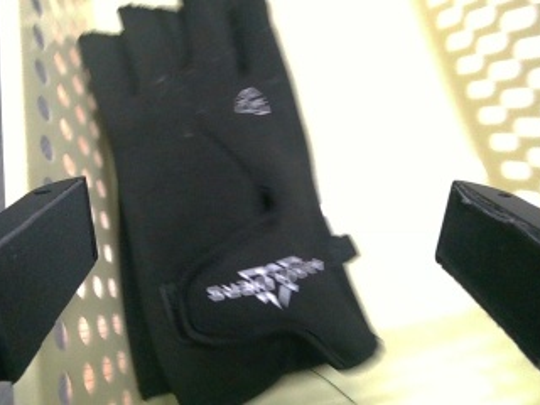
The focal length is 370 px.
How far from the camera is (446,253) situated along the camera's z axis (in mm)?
87

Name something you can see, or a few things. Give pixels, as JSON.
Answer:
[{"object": "black fingerless glove", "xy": [223, 210]}]

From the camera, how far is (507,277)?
0.071 meters

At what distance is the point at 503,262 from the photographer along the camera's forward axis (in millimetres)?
72

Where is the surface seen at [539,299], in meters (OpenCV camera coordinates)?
(0.045, 0.016, 0.065)

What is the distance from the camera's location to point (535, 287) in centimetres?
6.5

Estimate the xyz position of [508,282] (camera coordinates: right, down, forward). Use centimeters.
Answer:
(4.4, 1.5, 7.1)

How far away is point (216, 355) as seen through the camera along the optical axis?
166 millimetres

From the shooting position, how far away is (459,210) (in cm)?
8.2

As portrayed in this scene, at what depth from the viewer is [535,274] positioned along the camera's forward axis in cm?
6.5

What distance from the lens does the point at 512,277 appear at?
0.229 feet
